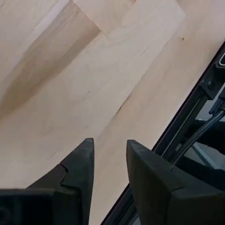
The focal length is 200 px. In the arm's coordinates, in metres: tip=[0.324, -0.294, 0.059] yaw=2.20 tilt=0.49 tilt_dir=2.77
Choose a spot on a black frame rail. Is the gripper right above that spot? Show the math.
Black frame rail: pixel (186, 118)
Where the gripper would land: (79, 133)
Error right in the picture: about 0.106 m
Error up in the picture: about 0.007 m
Picture right, in the arm's axes = (cos(yaw), sin(yaw)) = (cos(2.20), sin(2.20)) = (-0.589, 0.808)
Picture up, in the arm's axes = (-sin(yaw), cos(yaw)) = (-0.808, -0.589)
Move = error right * picture right + error up * picture up = 0.106 * (-0.589, 0.808) + 0.007 * (-0.808, -0.589) = (-0.068, 0.082) m
Target = tip + move = (0.324, -0.294) + (-0.068, 0.082) = (0.256, -0.212) m
Length of the move = sqrt((-0.068)^2 + 0.082^2) = 0.107 m
Lined up (within 0.02 m)? 0.107 >= 0.02, so no
